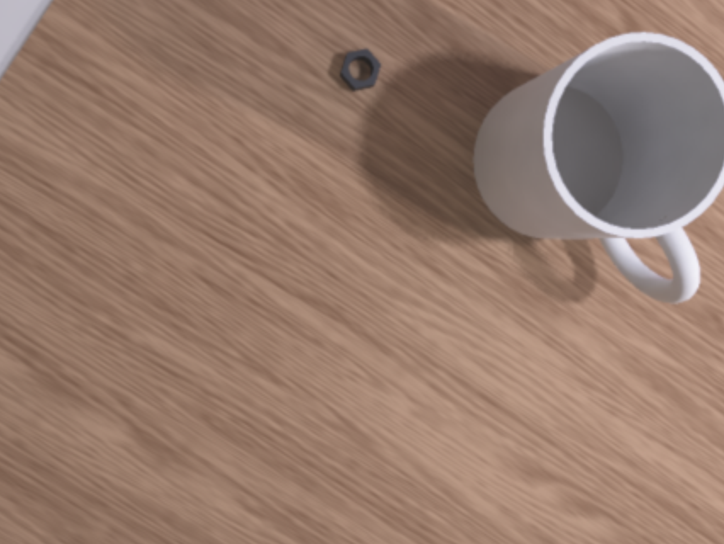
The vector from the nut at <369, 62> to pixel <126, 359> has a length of 17 cm.
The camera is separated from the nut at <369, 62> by 38 cm.
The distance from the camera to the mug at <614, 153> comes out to 40 cm.
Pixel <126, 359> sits 37 cm from the camera.
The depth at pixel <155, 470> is 38 cm.
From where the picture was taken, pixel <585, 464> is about 41 cm away.
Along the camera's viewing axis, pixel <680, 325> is 41 cm out.
